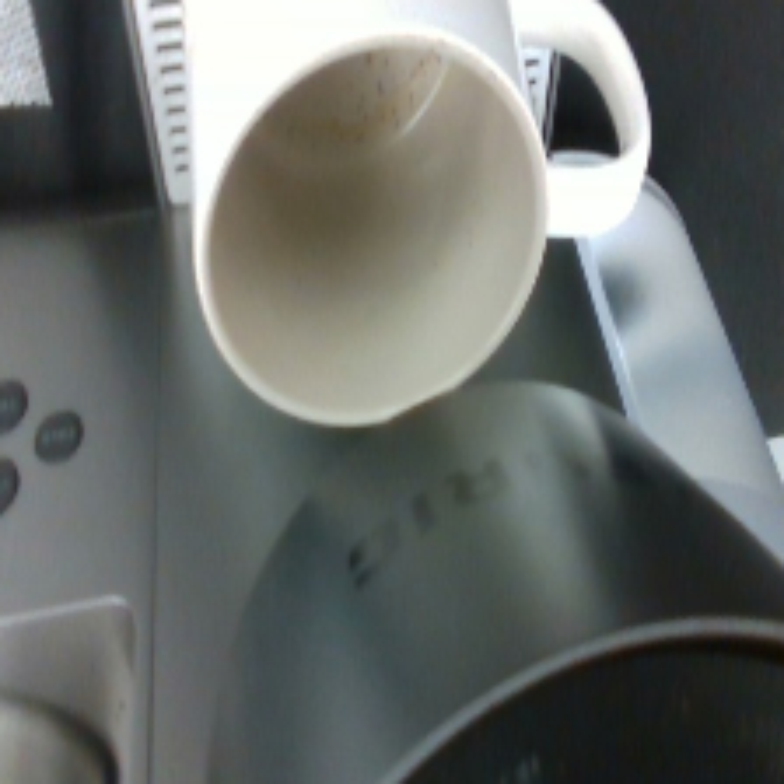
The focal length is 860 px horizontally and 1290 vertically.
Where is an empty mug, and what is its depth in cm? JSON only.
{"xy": [376, 211], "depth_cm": 29.6}
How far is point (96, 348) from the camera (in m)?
0.293
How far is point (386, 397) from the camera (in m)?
0.260
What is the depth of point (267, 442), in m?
0.273
